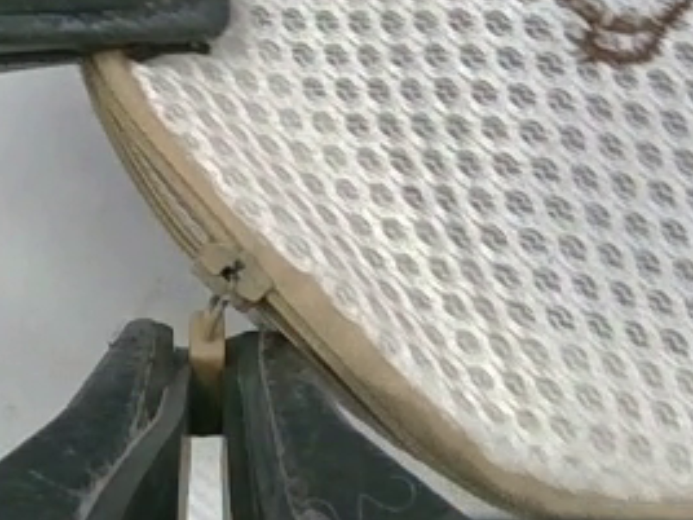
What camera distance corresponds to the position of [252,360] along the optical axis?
128mm

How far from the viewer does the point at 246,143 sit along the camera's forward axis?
0.472 feet

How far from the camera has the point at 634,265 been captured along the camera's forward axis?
142 mm

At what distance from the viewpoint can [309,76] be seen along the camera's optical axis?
0.483 ft

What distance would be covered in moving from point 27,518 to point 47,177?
0.810 feet

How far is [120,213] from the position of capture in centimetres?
30.6

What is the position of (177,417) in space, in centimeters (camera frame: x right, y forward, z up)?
(-1.8, 11.5, -1.6)

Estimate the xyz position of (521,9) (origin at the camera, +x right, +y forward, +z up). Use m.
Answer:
(0.022, 0.146, 0.032)

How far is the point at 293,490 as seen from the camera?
0.297 feet

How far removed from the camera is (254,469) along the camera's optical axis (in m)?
0.10

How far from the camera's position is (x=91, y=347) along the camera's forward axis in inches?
11.66

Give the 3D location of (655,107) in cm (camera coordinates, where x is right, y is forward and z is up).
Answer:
(3.8, 14.3, 1.9)

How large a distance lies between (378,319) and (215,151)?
0.097 ft

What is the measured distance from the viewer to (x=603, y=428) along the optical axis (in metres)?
0.14
